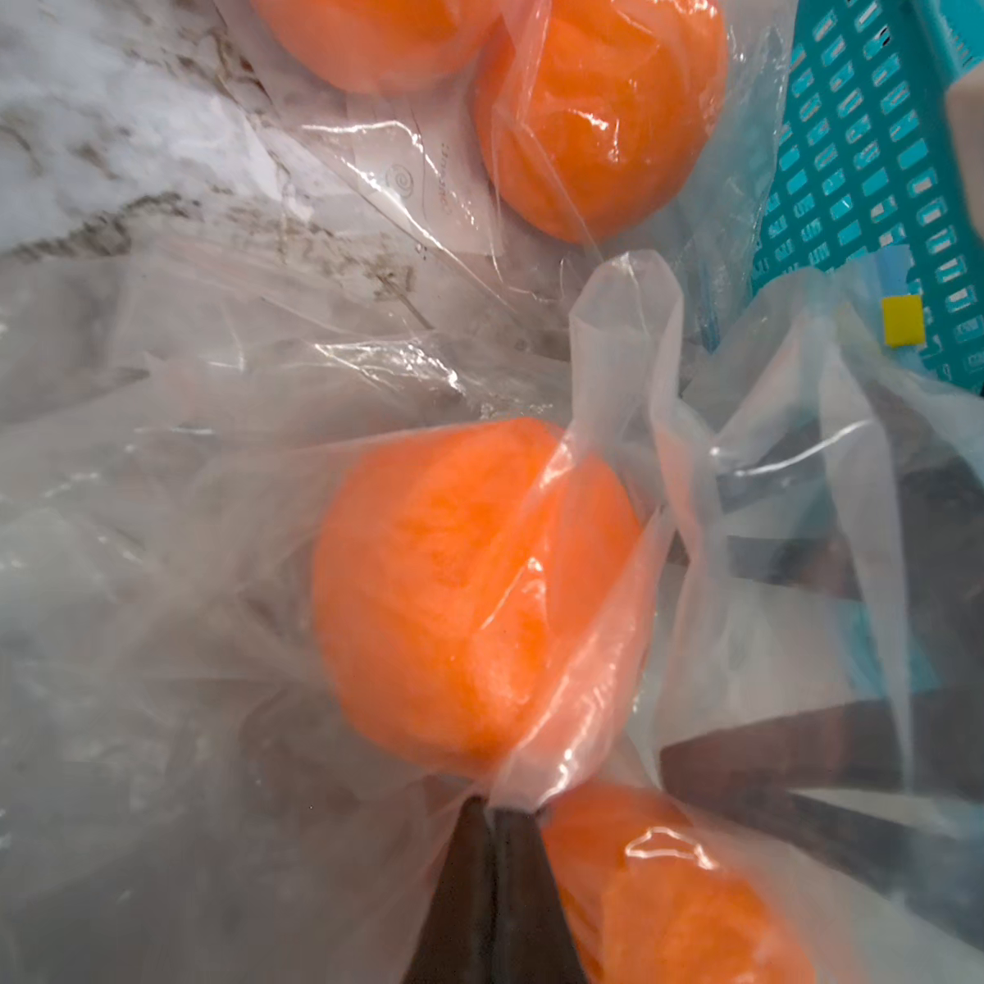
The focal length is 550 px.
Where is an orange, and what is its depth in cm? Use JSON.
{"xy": [600, 87], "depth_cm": 14.3}
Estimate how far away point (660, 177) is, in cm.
16.5
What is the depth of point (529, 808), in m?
0.089
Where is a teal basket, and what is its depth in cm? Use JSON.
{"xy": [867, 189], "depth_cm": 21.0}
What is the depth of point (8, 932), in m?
0.088
